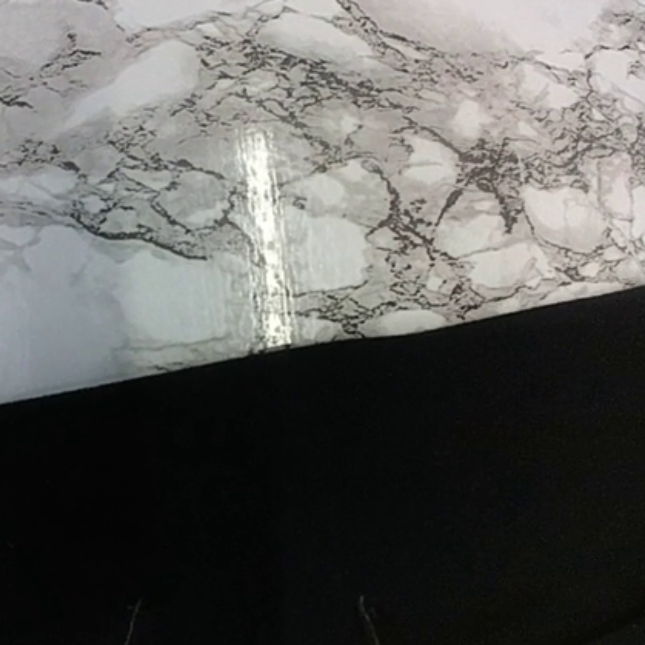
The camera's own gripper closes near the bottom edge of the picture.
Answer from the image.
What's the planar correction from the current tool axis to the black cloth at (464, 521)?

The in-plane displacement from the gripper axis to the black cloth at (464, 521) amounts to 6.8 cm to the right and 2.1 cm down.

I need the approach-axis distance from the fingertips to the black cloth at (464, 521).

5.3 cm along the approach axis.

